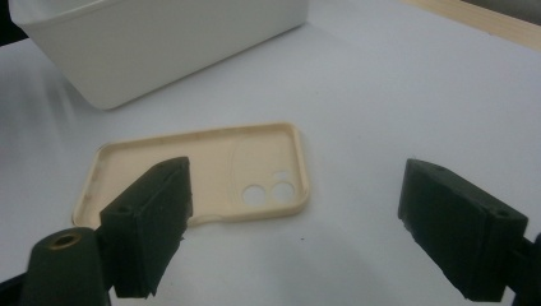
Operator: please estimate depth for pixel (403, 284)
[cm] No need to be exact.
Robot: 16 cm
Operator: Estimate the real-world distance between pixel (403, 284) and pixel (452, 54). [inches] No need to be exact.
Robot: 9 in
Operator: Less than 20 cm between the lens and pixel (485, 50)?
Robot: no
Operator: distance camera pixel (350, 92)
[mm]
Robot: 258 mm
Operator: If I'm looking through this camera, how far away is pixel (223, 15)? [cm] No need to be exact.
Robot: 27 cm
